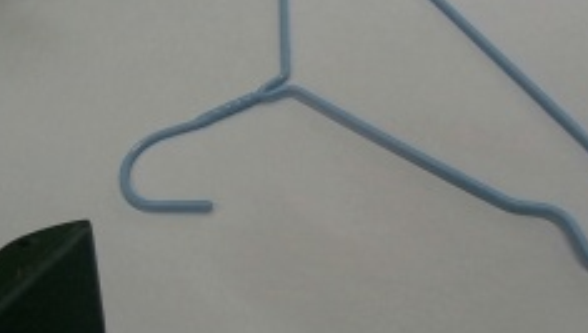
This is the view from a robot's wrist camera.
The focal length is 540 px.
I'm trying to tell which is farther from the camera, point (3, 224) or point (539, 326).
Answer: point (3, 224)
In the actual world, point (304, 153) is how far from point (471, 186), in inches? Just the number.
Answer: 3.2
What's the distance to point (509, 184) from the camera position, in inches? Just the number.
Answer: 9.3
distance from point (509, 184) to point (253, 181), in inches? Just the number.
Answer: 4.6
How far away does point (253, 181) sit from the point where this was shot, in inches? Just the number.
Answer: 10.3
How far away from the viewer does point (304, 153) sit, in inches? Just the number.
Answer: 10.5
Of the two, point (564, 13) and point (471, 186), which one is farther back?
Answer: point (564, 13)
